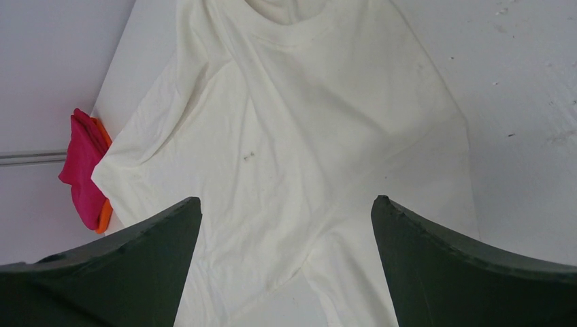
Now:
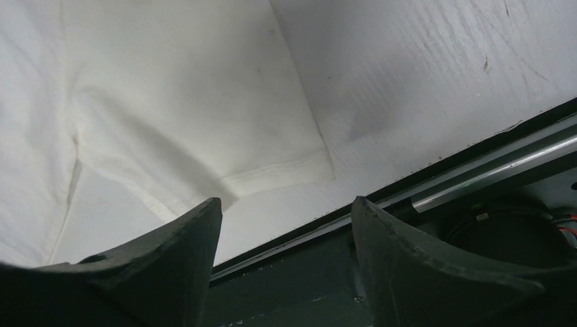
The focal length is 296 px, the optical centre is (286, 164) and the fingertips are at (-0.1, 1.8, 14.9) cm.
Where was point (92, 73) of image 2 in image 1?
[342, 227]
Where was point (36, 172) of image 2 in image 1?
[268, 264]
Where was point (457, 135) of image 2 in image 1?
out of view
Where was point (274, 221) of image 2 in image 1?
out of view
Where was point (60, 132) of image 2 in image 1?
[304, 249]
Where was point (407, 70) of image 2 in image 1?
out of view
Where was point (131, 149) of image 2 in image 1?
[341, 277]
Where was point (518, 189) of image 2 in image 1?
out of view
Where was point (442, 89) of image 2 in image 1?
out of view
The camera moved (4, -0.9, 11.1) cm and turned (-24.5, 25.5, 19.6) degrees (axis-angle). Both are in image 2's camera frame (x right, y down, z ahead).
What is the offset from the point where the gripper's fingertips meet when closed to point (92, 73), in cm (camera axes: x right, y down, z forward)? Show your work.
In image 1: (342, 227)
Lens distortion: small
With the camera's turn undone = (342, 227) rotated by (24.5, -25.5, -19.6) degrees = (204, 99)
Shift in x = 204 - 92 = 112 px
Pixels from centre = 204 - 286 = -82 px
Depth = (focal length · move right - pixels from centre · move ahead) / shift = (296 · 4 - (-82) · 11.1) / 112 = (1184 - (-910.2)) / 112 = 2094.2 / 112 = 18.7 cm
Right of the camera ≈ -12.4 cm
Down from the camera ≈ -5.8 cm
From the fingertips = (right, down, depth) - fingertips = (-12.4, -5.8, 18.7) - (-0.1, 1.8, 14.9) = (-12.3, -7.6, 3.8) cm
If I closed now, would that point be between the fingertips? no
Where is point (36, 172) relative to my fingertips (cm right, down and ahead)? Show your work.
In image 1: (268, 264)
Lens distortion: small
With the camera's turn undone = (268, 264) rotated by (24.5, -25.5, -19.6) degrees = (145, 162)
Shift in x = 145 - 36 = 109 px
Pixels from centre = 145 - 286 = -141 px
Depth = (focal length · move right - pixels from centre · move ahead) / shift = (296 · 4 - (-141) · 11.1) / 109 = (1184 - (-1565.1)) / 109 = 2749.1 / 109 = 25.2 cm
Right of the camera = (x - centre x) · depth / focal length = (36 - 286) · 25.2 / 296 = -21.3 cm
Down from the camera = (y - centre y) · depth / focal length = (172 - 164) · 25.2 / 296 = 0.7 cm
From the fingertips = (right, down, depth) - fingertips = (-21.3, 0.7, 25.2) - (-0.1, 1.8, 14.9) = (-21.2, -1.1, 10.3) cm
If I closed now, would that point be between the fingertips? no
